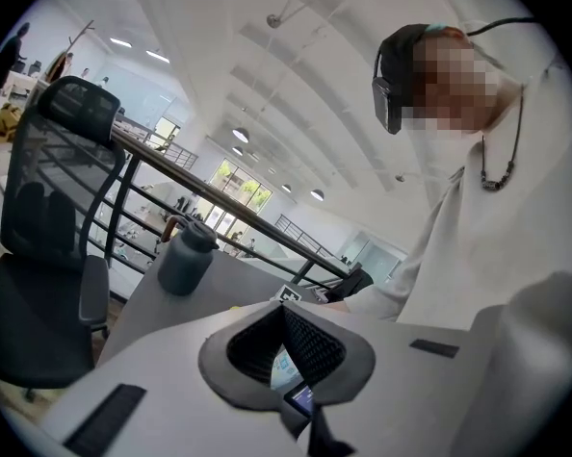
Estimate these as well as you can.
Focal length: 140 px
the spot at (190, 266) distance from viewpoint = 32.9 cm.
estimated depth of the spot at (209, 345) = 4.8 cm.
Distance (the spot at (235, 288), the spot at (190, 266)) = 29.8 cm.
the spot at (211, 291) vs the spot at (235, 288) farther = The spot at (235, 288).
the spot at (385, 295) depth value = 30.8 cm.
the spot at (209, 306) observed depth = 40.3 cm.
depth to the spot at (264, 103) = 341.5 cm.
